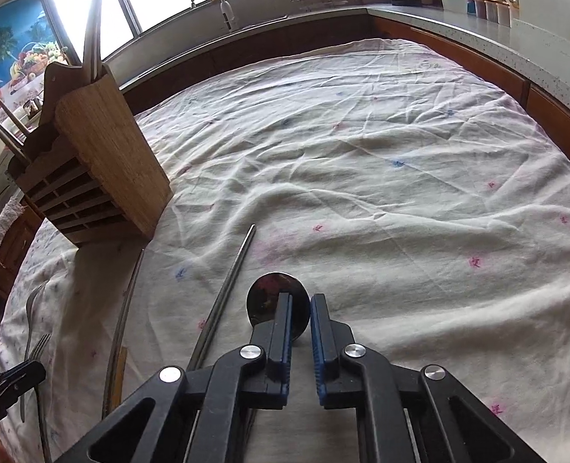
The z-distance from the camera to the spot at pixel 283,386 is 6.7 cm.
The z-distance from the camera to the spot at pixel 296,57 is 39.7 cm.
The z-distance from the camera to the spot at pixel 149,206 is 20.5 cm.
